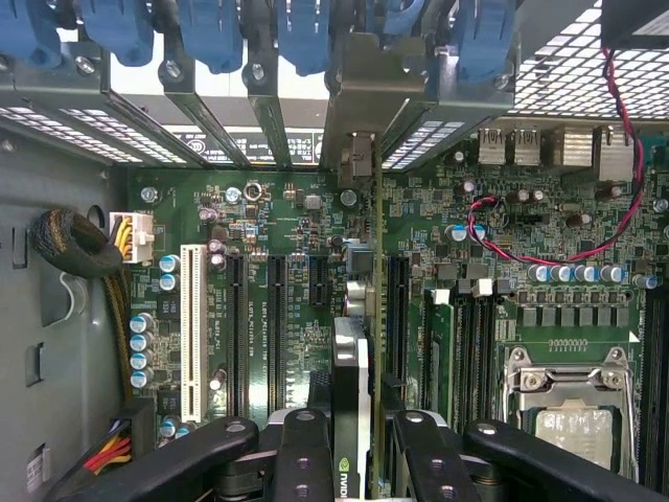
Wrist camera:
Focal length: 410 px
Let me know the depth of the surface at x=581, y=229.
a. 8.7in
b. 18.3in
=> a
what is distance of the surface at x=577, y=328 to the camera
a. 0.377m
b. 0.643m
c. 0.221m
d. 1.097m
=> c
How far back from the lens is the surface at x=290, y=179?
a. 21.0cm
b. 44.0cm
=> a
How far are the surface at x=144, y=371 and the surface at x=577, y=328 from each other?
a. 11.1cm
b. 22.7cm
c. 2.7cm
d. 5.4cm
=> b
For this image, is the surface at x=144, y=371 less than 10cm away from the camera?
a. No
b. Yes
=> a
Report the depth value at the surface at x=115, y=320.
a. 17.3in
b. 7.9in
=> b
